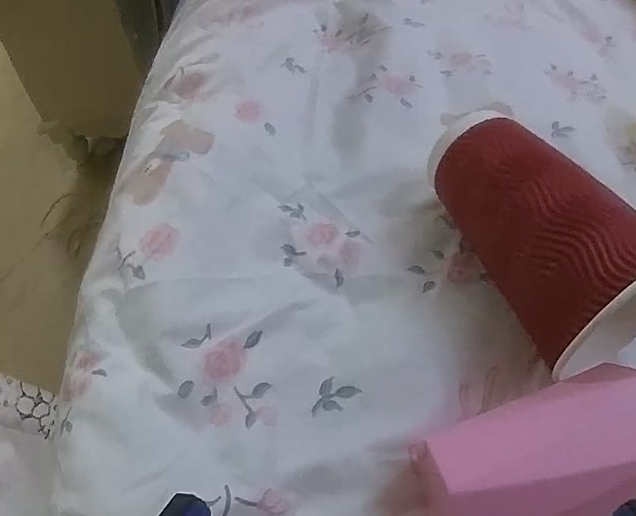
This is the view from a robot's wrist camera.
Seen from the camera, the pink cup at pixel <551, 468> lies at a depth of 5.9 inches.
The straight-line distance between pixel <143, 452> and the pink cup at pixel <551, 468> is 6.5 inches.
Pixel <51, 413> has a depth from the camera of 21.0 inches.
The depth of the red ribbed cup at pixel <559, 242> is 7.4 inches.
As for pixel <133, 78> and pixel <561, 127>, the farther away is pixel <133, 78>.
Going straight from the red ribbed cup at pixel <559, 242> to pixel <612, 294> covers 1.3 inches.
